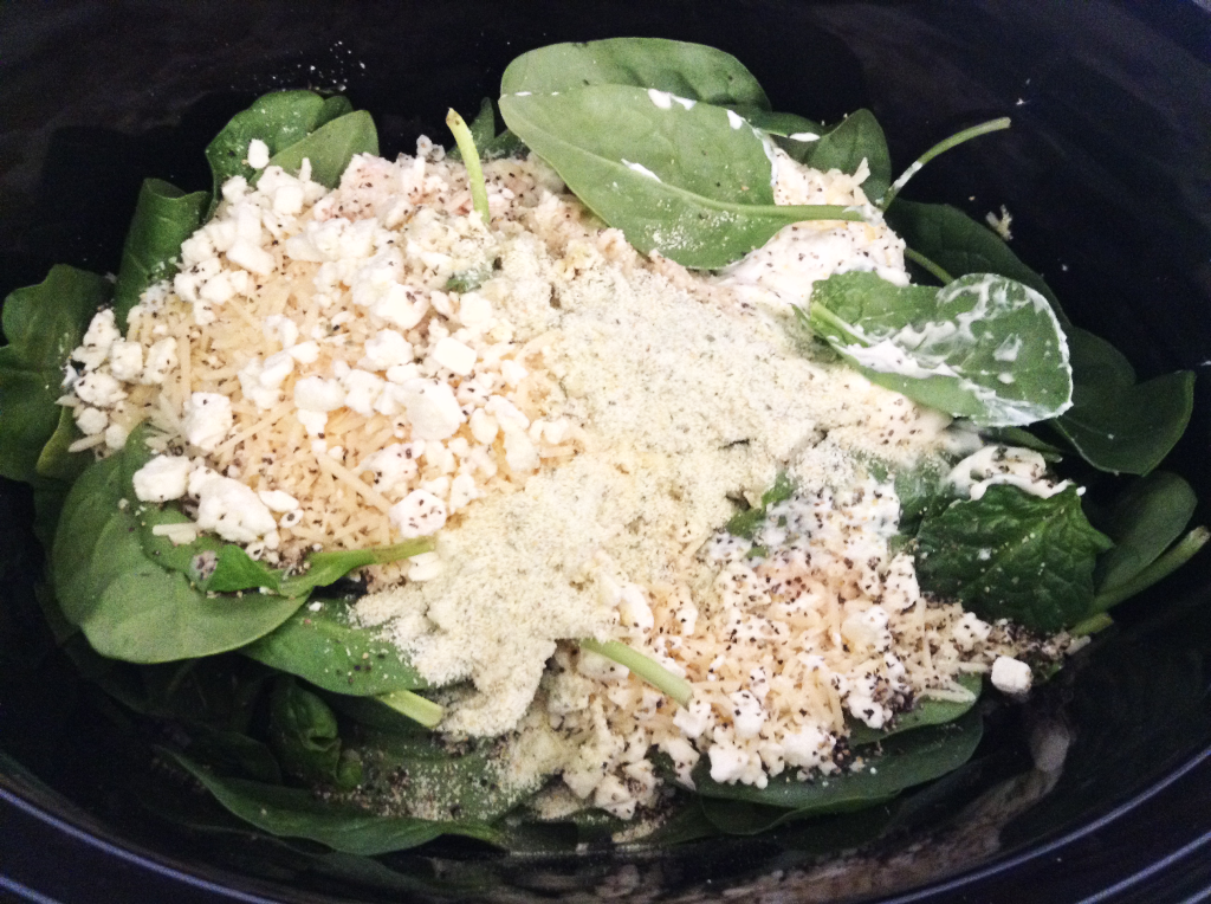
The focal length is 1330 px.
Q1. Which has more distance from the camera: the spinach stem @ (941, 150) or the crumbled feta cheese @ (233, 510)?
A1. The spinach stem

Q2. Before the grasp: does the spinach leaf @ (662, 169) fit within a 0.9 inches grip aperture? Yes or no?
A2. No

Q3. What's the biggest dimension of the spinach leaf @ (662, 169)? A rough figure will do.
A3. 3 inches

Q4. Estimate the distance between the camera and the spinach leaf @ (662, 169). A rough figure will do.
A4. 12 inches

